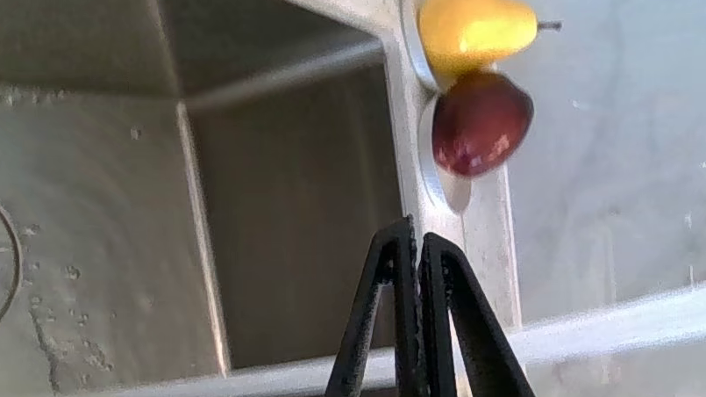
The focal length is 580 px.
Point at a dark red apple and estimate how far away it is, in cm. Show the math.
Location: (485, 111)
Edge pixels: (439, 165), (514, 84)
Apparent size = √((514 - 439)² + (165 - 84)²) = 110 px
Actual size ≈ 9.0 cm
Depth = focal length · actual size / apparent size = 580 · 9.0 / 110 = 47.5 cm
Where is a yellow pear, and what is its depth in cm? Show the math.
Location: (478, 25)
Edge pixels: (422, 41), (520, 1)
Apparent size = √((520 - 422)² + (41 - 1)²) = 106 px
Actual size ≈ 8.7 cm
Depth = focal length · actual size / apparent size = 580 · 8.7 / 106 = 47.6 cm
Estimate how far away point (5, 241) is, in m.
0.39
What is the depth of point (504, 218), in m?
0.57
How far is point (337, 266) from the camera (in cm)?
51.7
